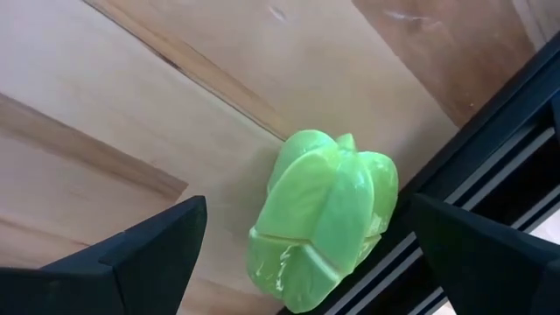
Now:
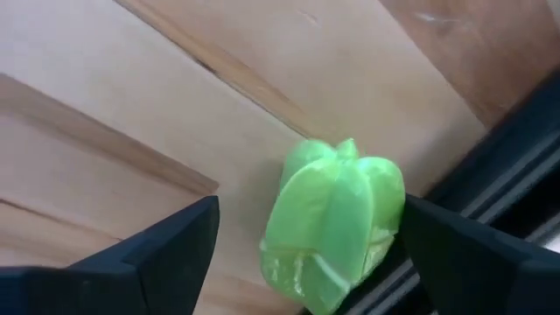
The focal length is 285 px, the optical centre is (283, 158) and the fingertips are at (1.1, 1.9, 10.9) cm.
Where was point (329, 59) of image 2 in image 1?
[300, 58]
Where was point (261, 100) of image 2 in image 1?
[231, 99]
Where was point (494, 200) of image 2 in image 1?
[467, 198]
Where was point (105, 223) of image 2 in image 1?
[63, 226]
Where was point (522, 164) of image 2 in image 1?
[491, 161]
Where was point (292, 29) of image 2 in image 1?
[262, 27]
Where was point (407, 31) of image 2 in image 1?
[377, 29]
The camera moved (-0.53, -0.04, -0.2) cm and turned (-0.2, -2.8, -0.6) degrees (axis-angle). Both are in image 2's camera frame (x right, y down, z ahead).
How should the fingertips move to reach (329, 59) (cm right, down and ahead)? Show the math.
In image 1: (300, 58)
Lens distortion: small
Corrected for the turn = (300, 58) rotated by (0.2, 2.8, 0.6) degrees = (315, 57)
Disparity in x = 315 − 329 = -14 px
Pixels from centre = 315 − 283 = 32 px
Depth = (focal length × move right − pixels from centre × move ahead) / disparity = (285 × (-0.53) − 32 × (-0.2)) / (-14) = (-151.05 − (-6.4)) / (-14) = -144.65 / (-14) = 10.3 cm
Right of the camera = (x − centre x) × depth / focal length = (329 − 283) × 10.3 / 285 = 1.7 cm
Down from the camera = (y − centre y) × depth / focal length = (59 − 158) × 10.3 / 285 = -3.6 cm
Offset = (right, down, depth) − fingertips = (1.7, -3.6, 10.3) − (1.1, 1.9, 10.9) = (0.6, -5.5, -0.6) cm
Between the fingers? no
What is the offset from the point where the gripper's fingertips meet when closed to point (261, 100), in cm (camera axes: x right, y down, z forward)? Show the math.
In image 1: (231, 99)
Lens distortion: small
Corrected for the turn = (231, 99) rotated by (0.2, 2.8, 0.6) degrees = (246, 98)
Disparity in x = 246 − 261 = -15 px
Pixels from centre = 246 − 283 = -37 px
Depth = (focal length × move right − pixels from centre × move ahead) / disparity = (285 × (-0.53) − (-37) × (-0.2)) / (-15) = (-151.05 − 7.4) / (-15) = -158.45 / (-15) = 10.6 cm
Right of the camera = (x − centre x) × depth / focal length = (261 − 283) × 10.6 / 285 = -0.8 cm
Down from the camera = (y − centre y) × depth / focal length = (100 − 158) × 10.6 / 285 = -2.2 cm
Offset = (right, down, depth) − fingertips = (-0.8, -2.2, 10.6) − (1.1, 1.9, 10.9) = (-1.9, -4.1, -0.3) cm
Between the fingers? no
